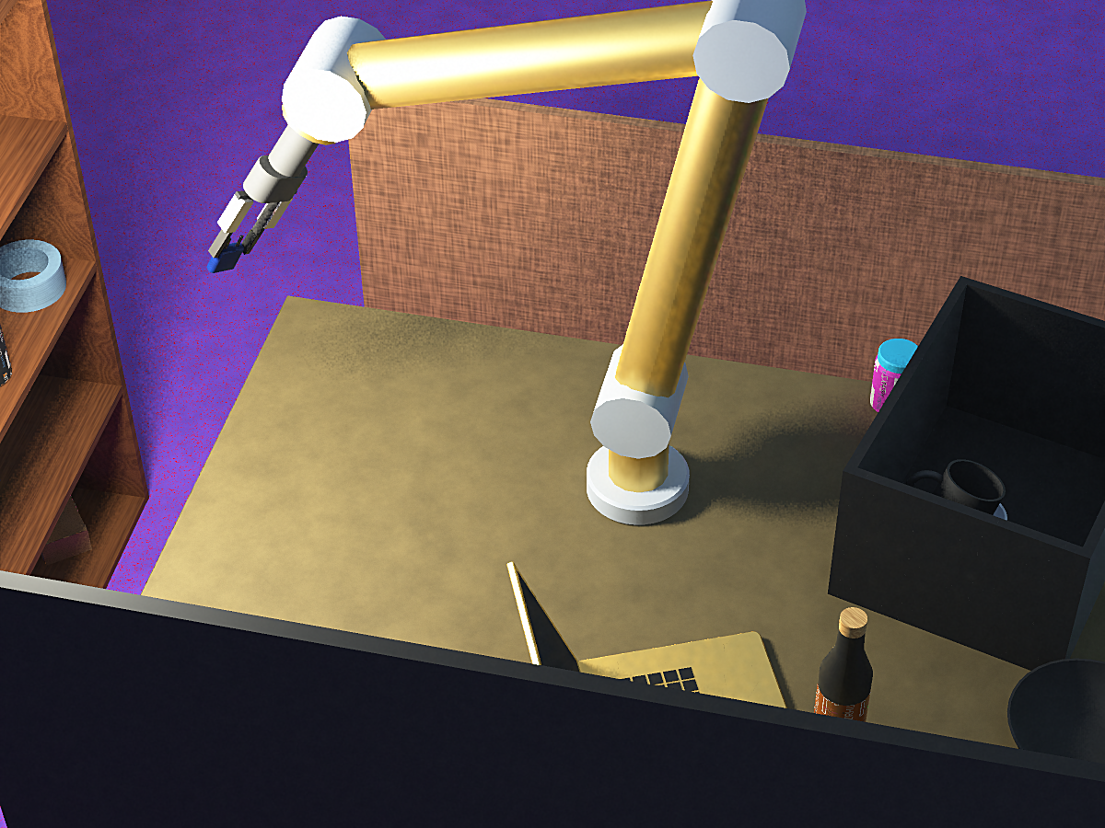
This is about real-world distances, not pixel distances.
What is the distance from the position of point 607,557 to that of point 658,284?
1.311ft

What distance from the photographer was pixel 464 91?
236.1cm

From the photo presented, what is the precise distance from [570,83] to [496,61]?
0.288ft

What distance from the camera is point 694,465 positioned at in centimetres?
277.4

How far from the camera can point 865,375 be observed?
3345 mm

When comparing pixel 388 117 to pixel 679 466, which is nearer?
pixel 679 466

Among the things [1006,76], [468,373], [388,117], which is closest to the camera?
[468,373]

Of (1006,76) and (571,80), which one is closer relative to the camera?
(571,80)

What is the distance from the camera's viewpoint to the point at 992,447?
9.151 feet

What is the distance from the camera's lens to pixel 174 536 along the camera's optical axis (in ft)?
8.826

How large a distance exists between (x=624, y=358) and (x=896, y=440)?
362 millimetres

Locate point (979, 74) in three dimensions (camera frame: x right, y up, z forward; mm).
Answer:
(915, 730, 4478)

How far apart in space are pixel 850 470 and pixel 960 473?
0.173m

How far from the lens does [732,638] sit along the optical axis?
2.544m

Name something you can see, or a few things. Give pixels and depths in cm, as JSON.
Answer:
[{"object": "bottle", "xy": [846, 671], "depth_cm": 231.3}]

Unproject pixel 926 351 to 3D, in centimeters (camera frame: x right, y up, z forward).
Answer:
(46.7, 7.8, 260.7)

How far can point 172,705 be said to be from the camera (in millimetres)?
2105

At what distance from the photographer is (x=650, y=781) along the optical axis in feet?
6.594
